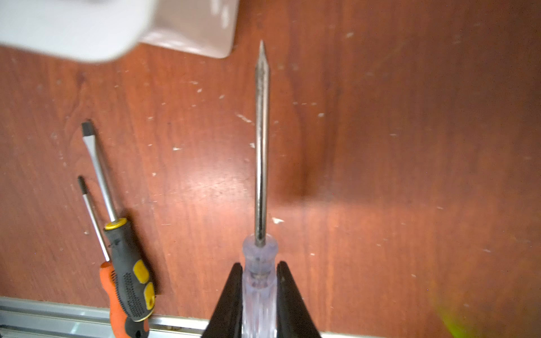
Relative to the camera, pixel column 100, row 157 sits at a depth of one hundred forty-five millimetres.
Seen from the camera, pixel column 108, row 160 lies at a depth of one hundred forty-five millimetres.
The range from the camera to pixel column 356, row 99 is one hundred twelve millimetres.
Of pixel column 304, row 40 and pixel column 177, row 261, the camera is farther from pixel column 177, row 261.
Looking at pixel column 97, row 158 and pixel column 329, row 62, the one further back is pixel column 97, row 158.
